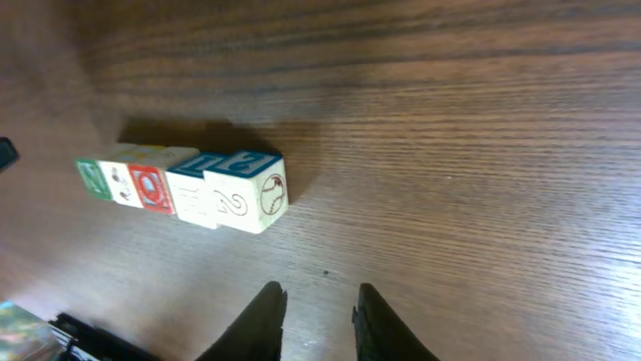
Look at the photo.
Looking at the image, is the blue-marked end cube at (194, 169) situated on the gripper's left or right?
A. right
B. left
B.
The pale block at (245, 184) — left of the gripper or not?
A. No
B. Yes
B.
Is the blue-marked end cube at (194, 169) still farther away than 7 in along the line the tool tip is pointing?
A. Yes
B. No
B.
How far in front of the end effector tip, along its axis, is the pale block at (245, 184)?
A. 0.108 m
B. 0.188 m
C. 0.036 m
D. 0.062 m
D.
